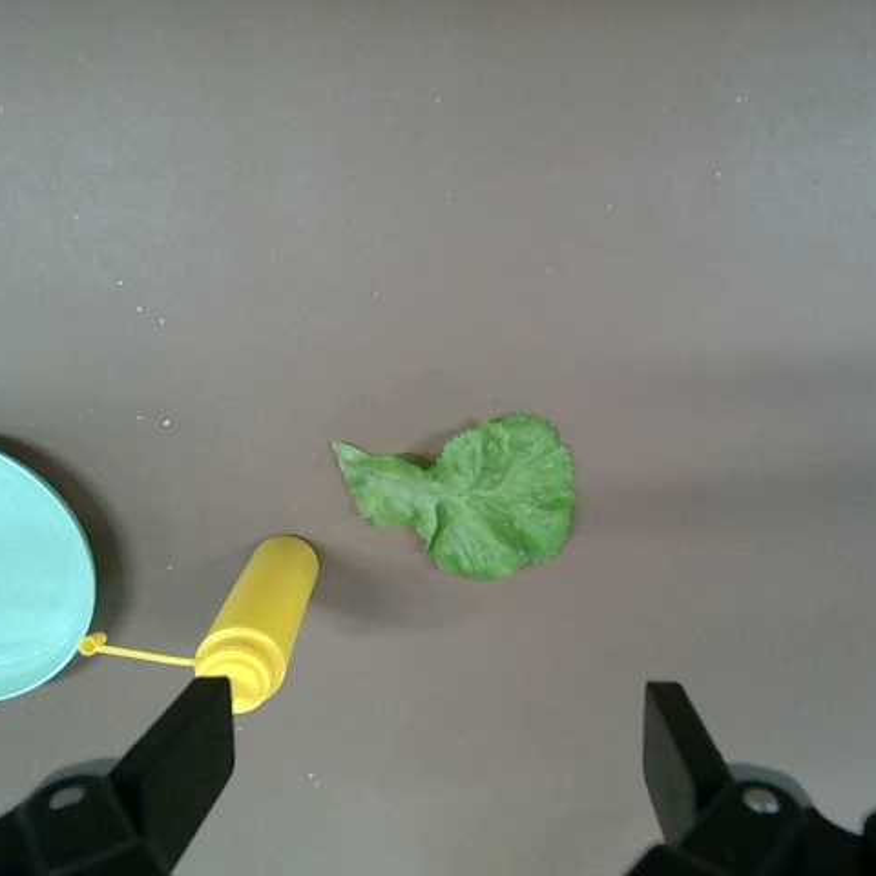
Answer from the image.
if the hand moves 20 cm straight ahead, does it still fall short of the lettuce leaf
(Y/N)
Y
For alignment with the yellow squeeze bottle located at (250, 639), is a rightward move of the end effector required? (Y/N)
N
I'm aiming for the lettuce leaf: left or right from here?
right
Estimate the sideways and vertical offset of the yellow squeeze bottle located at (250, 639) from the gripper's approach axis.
11.7 cm left, 7.2 cm down
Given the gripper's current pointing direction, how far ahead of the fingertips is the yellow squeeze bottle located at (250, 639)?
about 20.9 cm
